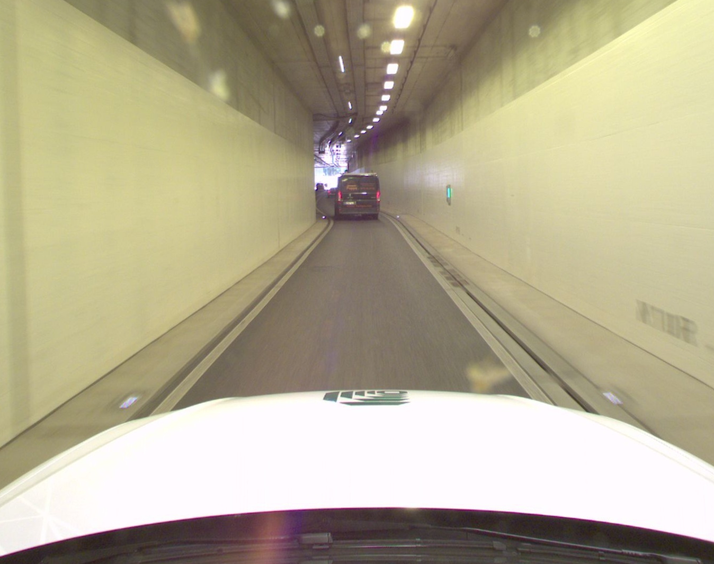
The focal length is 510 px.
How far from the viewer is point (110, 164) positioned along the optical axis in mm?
4521

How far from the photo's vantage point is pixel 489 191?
1046cm

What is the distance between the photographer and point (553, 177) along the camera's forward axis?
6.82 m

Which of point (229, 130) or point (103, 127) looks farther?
point (229, 130)

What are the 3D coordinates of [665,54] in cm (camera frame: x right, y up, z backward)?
(259, 188, -405)

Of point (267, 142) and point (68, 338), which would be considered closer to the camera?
point (68, 338)

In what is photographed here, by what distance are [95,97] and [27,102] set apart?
0.91 metres

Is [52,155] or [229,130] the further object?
[229,130]

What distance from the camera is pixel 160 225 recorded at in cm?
571

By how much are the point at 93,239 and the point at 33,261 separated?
778 mm

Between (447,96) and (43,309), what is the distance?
13.4 m

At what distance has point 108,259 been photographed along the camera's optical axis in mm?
4551

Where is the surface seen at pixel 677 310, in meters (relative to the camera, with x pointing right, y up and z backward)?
(2.65, -0.21, -4.35)

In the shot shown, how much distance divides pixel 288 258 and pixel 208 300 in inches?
179

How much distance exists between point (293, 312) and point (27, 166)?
3.98m

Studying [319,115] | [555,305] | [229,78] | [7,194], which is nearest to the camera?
[7,194]

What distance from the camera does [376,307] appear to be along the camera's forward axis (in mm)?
7165

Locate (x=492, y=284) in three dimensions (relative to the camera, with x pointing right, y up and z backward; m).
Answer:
(2.18, 0.00, -8.41)

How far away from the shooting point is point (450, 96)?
14251mm

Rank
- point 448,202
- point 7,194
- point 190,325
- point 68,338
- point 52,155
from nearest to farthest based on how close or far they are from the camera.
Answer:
point 7,194 < point 52,155 < point 68,338 < point 190,325 < point 448,202

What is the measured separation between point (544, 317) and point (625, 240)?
157 cm

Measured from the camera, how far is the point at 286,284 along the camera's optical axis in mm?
8971

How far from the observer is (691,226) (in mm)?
4026
